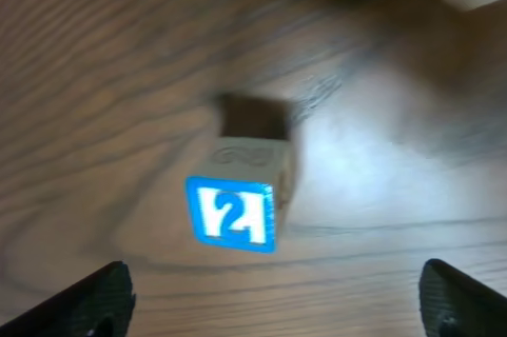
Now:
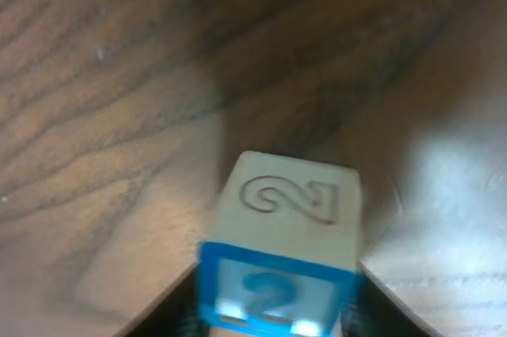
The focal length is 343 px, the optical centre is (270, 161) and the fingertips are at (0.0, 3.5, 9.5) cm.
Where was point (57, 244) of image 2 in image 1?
[105, 194]
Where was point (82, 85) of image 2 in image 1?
[149, 74]
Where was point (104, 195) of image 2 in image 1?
[149, 154]
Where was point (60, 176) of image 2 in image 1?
[119, 138]
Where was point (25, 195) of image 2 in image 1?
[89, 152]
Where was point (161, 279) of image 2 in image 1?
[182, 227]
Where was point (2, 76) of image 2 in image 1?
[95, 64]
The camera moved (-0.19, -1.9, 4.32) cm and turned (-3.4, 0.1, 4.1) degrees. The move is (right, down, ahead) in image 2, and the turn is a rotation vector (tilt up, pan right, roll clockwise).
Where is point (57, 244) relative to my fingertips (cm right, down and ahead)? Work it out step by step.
In image 1: (105, 194)
Lens distortion: small
Corrected for the turn = (105, 194) rotated by (3.4, -0.1, -4.1) degrees = (107, 185)
Shift in y = 185 - 244 = -59 px
Pixels from centre = 185 - 161 = 24 px
Depth = (focal length · move down - pixels from centre · move ahead) / shift = (343 · (-1.9) - 24 · 4.32) / (-59) = (-651.7 - 103.68) / (-59) = -755.38 / (-59) = 12.8 cm
Right of the camera ≈ -8.1 cm
Down from the camera ≈ 3.1 cm
Offset = (right, down, depth) - fingertips = (-8.1, 3.1, 12.8) - (0.0, 3.5, 9.5) = (-8.1, -0.4, 3.3) cm
Is that point where the fingertips would close? no
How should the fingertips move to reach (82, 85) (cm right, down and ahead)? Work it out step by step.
In image 1: (149, 74)
Lens distortion: small
Corrected for the turn = (149, 74) rotated by (3.4, -0.1, -4.1) degrees = (140, 61)
Shift in x = 140 - 82 = 58 px
Pixels from centre = 140 - 270 = -130 px
Depth = (focal length · move right - pixels from centre · move ahead) / shift = (343 · (-0.19) - (-130) · 4.32) / 58 = (-65.17 - (-561.6)) / 58 = 496.43 / 58 = 8.6 cm
Right of the camera = (x - centre x) · depth / focal length = (82 - 270) · 8.6 / 343 = -4.7 cm
Down from the camera = (y - centre y) · depth / focal length = (85 - 161) · 8.6 / 343 = -1.9 cm
Offset = (right, down, depth) - fingertips = (-4.7, -1.9, 8.6) - (0.0, 3.5, 9.5) = (-4.7, -5.4, -0.9) cm
Is that point where the fingertips would close? no
